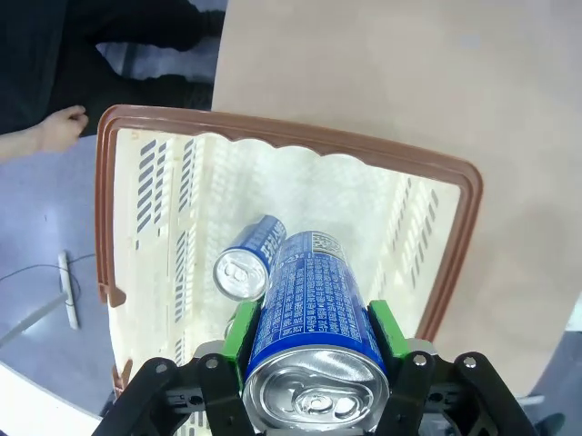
I need to know which is nearer the camera, the blue can at (315, 318) or the cream Shopping basket at (274, 143). Answer in a sentence.
Between the blue can at (315, 318) and the cream Shopping basket at (274, 143), the one closer to the camera is the blue can.
I need to know which is nearer the camera, the spot at (325, 247) or the spot at (506, 266). Answer in a sentence.
Between the spot at (325, 247) and the spot at (506, 266), the one closer to the camera is the spot at (325, 247).
I need to know which is nearer the camera, the spot at (145, 125) or the spot at (416, 209). Answer in a sentence.
Between the spot at (145, 125) and the spot at (416, 209), the one closer to the camera is the spot at (145, 125).
I need to know which is nearer the camera, the spot at (155, 74) or the spot at (85, 82). Answer in a sentence.
Between the spot at (155, 74) and the spot at (85, 82), the one closer to the camera is the spot at (85, 82).
